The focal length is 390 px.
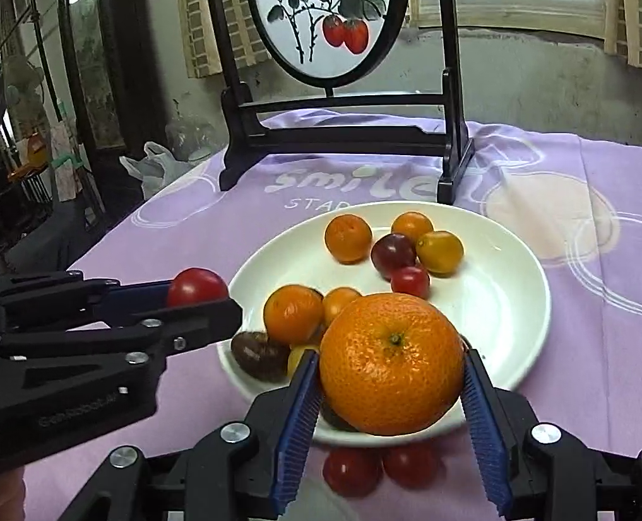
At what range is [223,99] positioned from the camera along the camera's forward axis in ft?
1.818

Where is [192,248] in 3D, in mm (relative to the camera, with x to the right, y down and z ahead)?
(-158, -14, 458)

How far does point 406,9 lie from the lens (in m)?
0.338

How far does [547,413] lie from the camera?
20.4 centimetres

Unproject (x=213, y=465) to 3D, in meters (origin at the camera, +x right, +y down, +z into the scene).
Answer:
(-0.023, 0.040, 0.068)

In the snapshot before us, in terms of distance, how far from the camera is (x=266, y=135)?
59.4 centimetres

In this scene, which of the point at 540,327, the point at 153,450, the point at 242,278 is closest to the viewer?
the point at 540,327

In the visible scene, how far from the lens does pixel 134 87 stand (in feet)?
4.458

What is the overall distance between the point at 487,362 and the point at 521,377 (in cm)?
4.4

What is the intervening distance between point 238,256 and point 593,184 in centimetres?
41.3

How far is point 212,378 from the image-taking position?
0.297 meters

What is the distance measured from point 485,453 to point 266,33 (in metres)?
0.605

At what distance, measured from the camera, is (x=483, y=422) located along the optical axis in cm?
8.1

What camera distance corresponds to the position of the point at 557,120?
0.868 meters

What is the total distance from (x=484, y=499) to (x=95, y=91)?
1902 millimetres

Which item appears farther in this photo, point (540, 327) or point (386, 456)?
point (540, 327)

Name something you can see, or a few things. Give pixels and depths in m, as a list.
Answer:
- orange (391,363): 0.099 m

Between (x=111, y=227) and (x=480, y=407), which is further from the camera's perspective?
(x=111, y=227)
